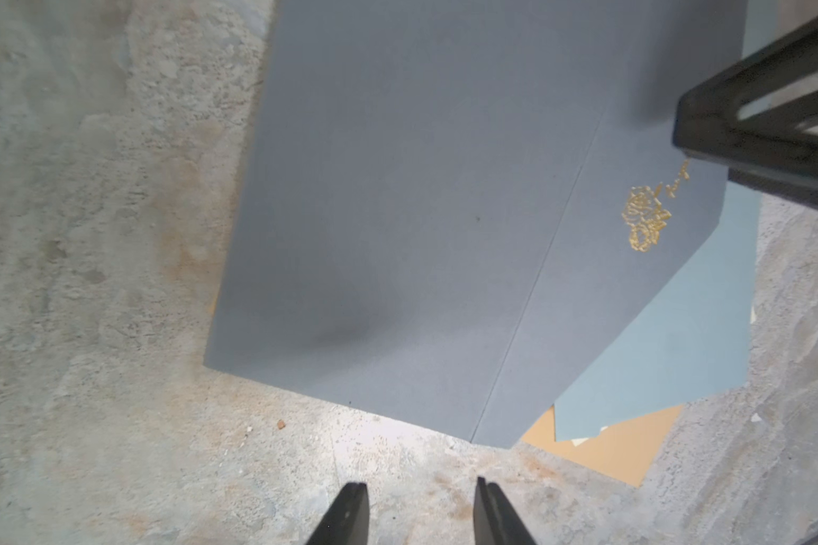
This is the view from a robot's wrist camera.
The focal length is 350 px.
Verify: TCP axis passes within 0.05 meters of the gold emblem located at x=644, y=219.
nope
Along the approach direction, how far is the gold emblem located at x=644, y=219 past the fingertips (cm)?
7.7 centimeters
